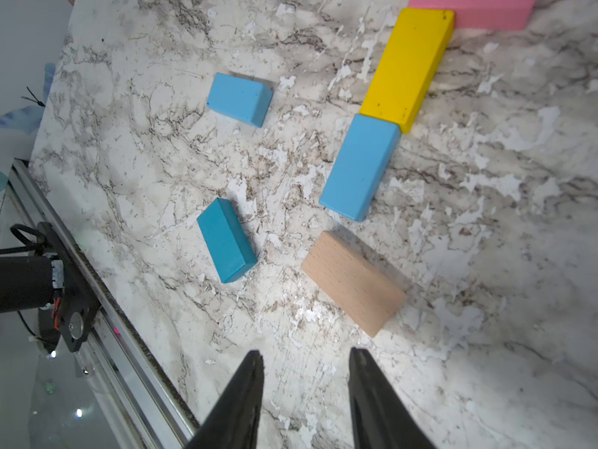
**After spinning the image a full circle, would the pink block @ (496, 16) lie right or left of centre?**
right

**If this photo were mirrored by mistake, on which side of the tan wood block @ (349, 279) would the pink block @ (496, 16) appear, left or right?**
left

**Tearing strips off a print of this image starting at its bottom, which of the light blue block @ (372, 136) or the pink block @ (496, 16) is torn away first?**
the light blue block

